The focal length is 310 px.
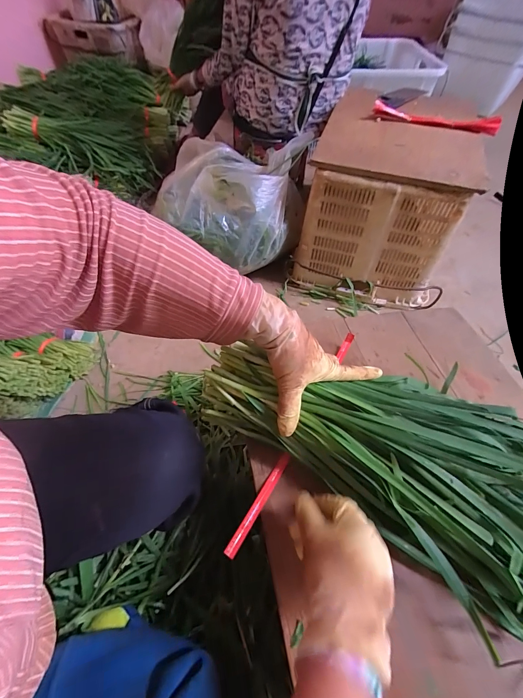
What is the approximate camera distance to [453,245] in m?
1.14

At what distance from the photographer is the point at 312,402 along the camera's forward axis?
0.34 meters

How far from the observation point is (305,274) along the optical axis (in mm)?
1070

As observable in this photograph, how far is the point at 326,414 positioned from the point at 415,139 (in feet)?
2.92

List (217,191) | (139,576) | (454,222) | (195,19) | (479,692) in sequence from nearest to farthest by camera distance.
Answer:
1. (479,692)
2. (139,576)
3. (454,222)
4. (217,191)
5. (195,19)

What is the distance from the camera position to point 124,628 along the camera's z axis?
392 mm

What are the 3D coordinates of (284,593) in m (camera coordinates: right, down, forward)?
(0.024, 0.246, 0.310)

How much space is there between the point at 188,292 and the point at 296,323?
0.11m

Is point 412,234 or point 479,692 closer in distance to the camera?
point 479,692

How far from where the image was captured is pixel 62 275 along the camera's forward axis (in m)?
0.24

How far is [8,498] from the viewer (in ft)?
0.63

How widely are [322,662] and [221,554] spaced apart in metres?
0.29

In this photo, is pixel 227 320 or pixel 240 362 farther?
pixel 240 362

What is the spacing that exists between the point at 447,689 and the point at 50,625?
1.202 feet

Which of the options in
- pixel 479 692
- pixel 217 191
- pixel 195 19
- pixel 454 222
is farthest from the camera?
pixel 195 19

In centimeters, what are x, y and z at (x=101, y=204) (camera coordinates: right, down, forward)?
(-12.6, -11.4, 24.2)

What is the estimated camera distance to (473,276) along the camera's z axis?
3.635 ft

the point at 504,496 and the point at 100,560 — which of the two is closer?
the point at 504,496

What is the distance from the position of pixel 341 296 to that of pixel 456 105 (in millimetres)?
1239

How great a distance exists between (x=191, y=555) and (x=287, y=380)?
0.32 m

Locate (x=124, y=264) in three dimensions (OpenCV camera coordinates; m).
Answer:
(-0.116, -0.071, 0.260)

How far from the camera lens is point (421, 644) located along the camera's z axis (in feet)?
0.94

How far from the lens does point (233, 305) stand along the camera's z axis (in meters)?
0.29
